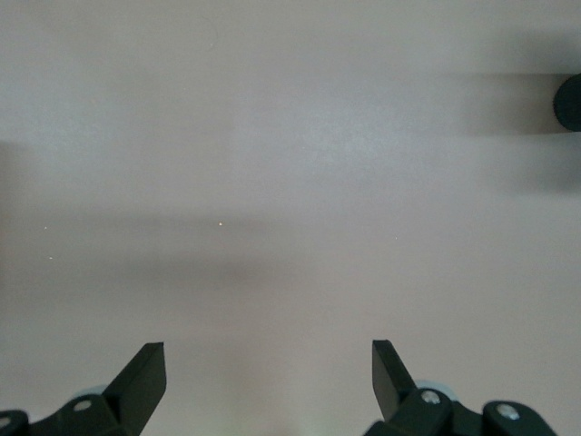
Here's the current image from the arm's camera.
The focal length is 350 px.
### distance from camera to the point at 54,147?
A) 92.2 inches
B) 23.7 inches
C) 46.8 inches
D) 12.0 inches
B

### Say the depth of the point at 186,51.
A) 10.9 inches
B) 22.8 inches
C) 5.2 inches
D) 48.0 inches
B

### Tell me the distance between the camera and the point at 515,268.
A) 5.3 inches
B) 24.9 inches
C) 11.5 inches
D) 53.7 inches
B

